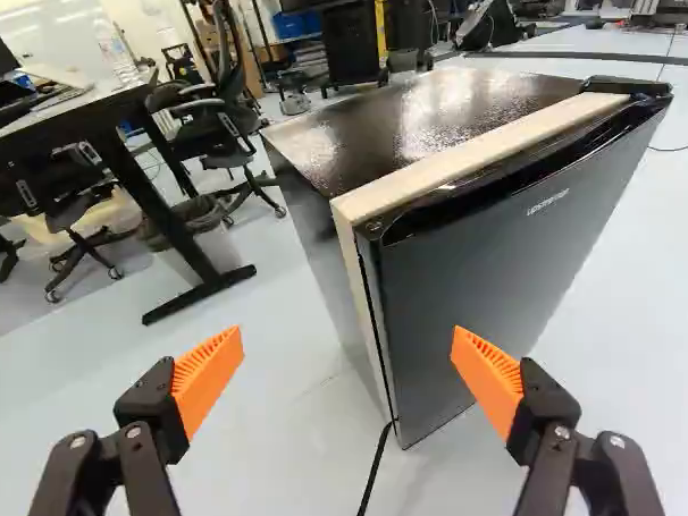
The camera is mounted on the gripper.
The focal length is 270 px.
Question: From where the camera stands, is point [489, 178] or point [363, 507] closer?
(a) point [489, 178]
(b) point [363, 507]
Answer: a

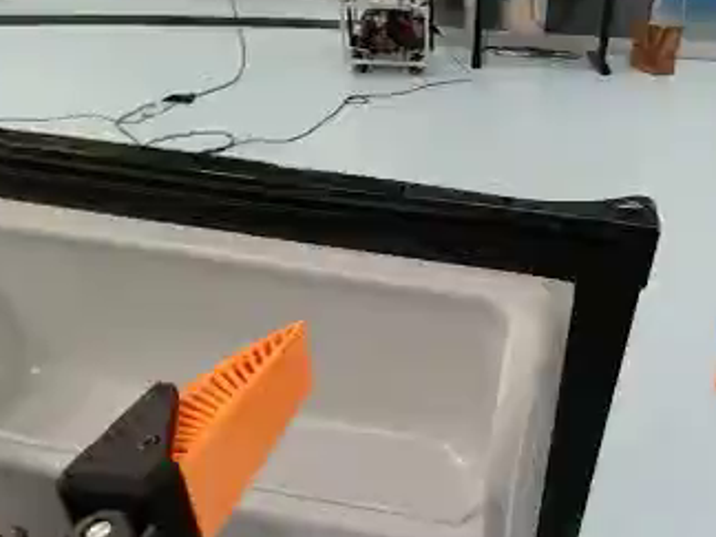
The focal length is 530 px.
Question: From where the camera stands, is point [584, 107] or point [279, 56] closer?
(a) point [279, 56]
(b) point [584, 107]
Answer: b

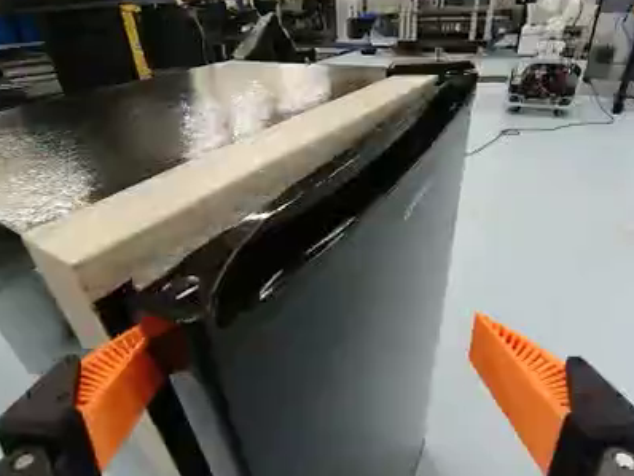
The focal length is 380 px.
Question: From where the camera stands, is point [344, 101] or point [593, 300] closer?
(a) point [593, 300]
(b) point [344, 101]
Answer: b

